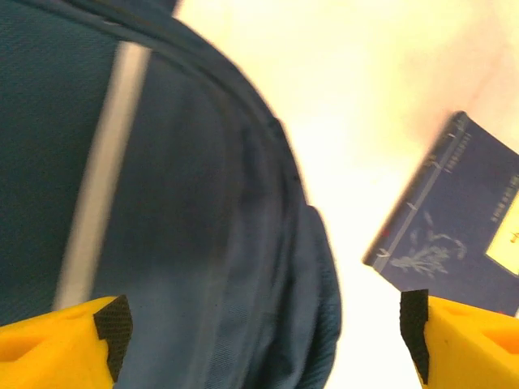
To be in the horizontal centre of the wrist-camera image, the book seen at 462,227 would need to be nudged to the left.
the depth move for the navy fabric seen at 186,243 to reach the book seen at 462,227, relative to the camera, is farther
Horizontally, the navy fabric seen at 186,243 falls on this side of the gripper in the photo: left
